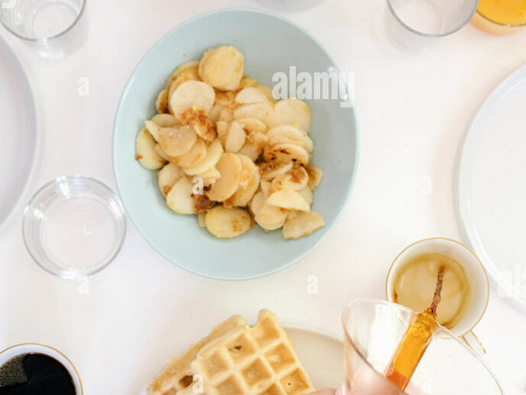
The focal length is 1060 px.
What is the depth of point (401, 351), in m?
0.79
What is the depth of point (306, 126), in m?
0.92
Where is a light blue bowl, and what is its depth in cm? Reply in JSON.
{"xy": [259, 63], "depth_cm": 93.2}
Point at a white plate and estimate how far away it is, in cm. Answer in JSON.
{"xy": [320, 375], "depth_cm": 90.5}
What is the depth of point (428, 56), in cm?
96.7
